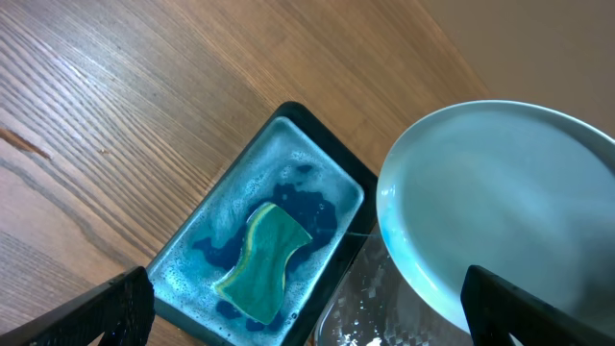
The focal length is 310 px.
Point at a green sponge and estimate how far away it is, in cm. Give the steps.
Position in the image: (261, 264)
Edge pixels: (239, 310), (289, 215)
Apparent size = sqrt((289 - 239)^2 + (310 - 215)^2) = 107 px
True size ≈ 12.2 cm
Depth = focal length * true size / apparent size = 310 * 12.2 / 107 = 35.3 cm
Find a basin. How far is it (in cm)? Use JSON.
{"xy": [208, 221], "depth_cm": 34.6}
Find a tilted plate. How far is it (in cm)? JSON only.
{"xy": [520, 211], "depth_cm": 21.2}
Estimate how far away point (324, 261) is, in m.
0.404
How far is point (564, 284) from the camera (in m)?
0.205
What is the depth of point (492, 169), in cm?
21.4
